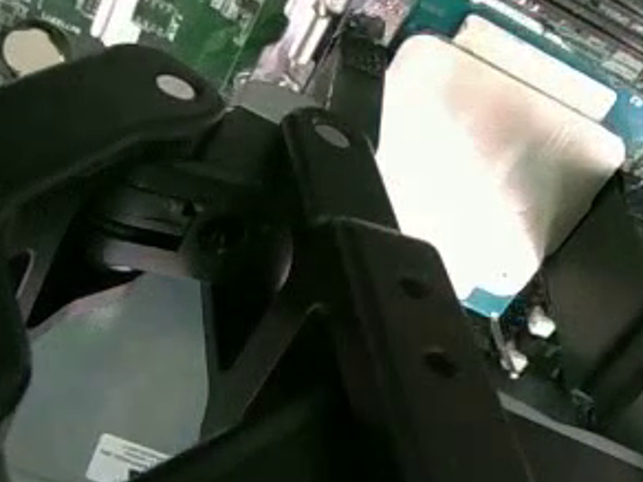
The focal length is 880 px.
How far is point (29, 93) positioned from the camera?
9.5 centimetres

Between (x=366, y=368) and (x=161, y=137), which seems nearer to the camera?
(x=366, y=368)

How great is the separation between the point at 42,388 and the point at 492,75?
16.9 centimetres

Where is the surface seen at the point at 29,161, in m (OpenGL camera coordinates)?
(-0.028, 0.008, -0.086)

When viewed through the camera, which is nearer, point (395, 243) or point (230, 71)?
point (395, 243)

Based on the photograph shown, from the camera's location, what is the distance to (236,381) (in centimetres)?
9.9

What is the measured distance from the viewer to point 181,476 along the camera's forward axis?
0.227 feet

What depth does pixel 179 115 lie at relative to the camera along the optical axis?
0.334ft

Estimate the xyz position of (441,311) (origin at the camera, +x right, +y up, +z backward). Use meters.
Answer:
(0.012, -0.007, -0.083)

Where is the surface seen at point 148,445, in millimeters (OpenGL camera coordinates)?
(-48, -57, -254)

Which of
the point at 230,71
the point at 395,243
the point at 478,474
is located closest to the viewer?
the point at 478,474

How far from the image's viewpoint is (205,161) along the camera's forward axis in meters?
0.105

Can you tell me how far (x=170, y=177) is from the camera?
10.2cm

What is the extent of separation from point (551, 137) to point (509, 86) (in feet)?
0.039

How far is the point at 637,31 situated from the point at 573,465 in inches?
8.76

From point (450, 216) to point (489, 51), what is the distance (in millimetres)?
30

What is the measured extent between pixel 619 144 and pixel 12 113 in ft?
0.310

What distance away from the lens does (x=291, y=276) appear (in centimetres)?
9.4

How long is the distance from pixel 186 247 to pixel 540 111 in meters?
0.065

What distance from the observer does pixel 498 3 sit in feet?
0.890

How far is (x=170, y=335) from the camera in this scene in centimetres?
29.0

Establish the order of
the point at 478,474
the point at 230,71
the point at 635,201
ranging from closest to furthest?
the point at 478,474 < the point at 635,201 < the point at 230,71
